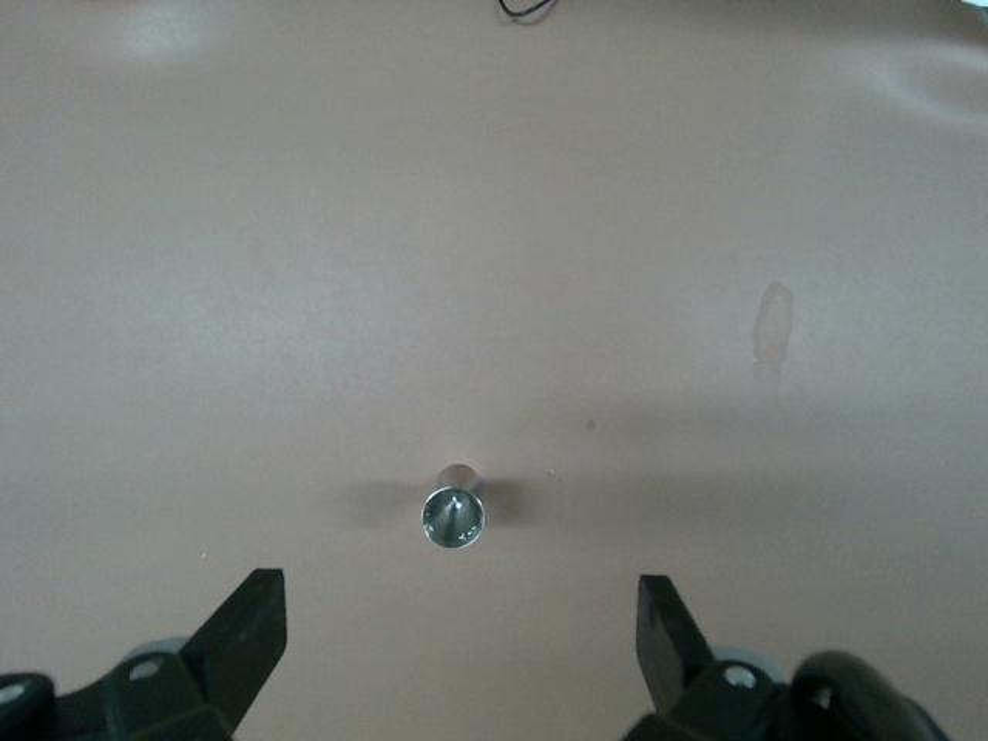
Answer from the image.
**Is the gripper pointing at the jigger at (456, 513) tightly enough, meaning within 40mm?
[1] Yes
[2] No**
[2] No

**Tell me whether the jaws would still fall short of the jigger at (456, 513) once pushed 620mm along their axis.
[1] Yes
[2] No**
[2] No

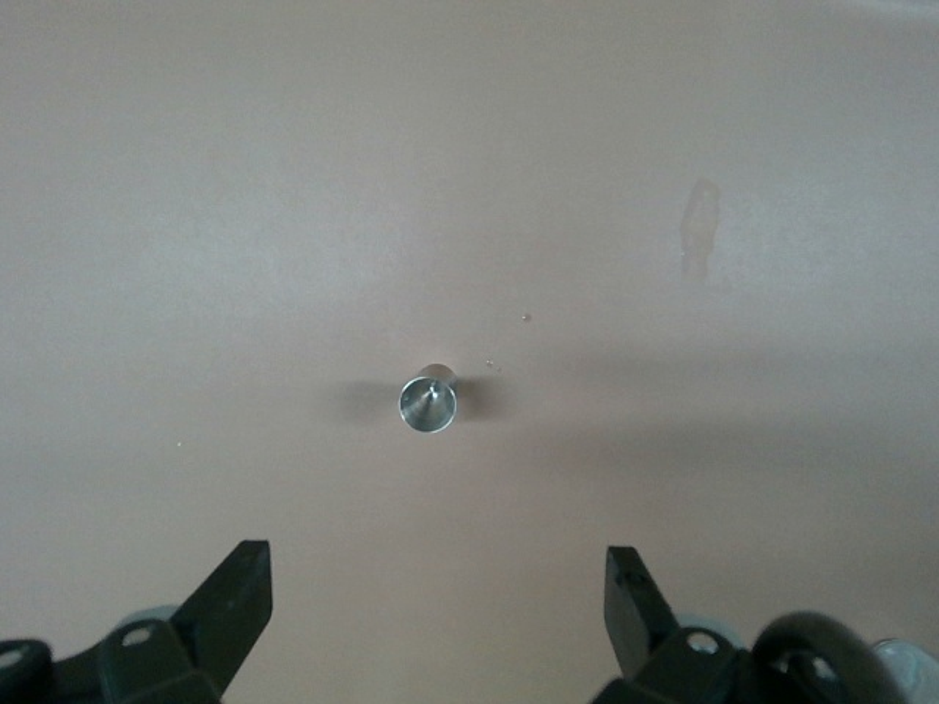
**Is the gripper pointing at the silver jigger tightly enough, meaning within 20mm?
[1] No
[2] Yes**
[1] No

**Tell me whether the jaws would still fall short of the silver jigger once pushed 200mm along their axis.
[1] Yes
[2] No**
[1] Yes

